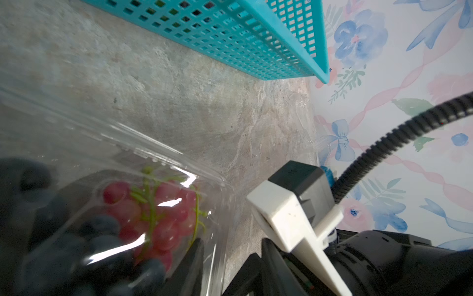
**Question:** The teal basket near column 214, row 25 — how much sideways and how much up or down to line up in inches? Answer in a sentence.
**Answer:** The in-plane displacement between the gripper axis and the teal basket amounts to 0.6 in to the left and 4.4 in up.

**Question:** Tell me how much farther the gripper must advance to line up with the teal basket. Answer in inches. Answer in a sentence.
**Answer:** Measured along the approach axis, the fingertips are short of the teal basket by 4.0 in.

